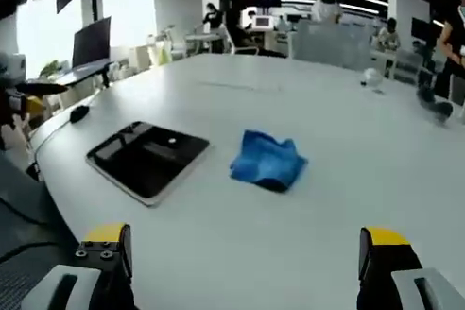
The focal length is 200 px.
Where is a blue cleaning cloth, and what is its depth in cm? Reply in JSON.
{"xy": [269, 163], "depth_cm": 27.8}
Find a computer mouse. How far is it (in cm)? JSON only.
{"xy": [80, 111], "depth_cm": 50.4}
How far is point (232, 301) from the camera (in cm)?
14.0
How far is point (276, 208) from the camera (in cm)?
23.3
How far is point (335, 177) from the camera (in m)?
0.272
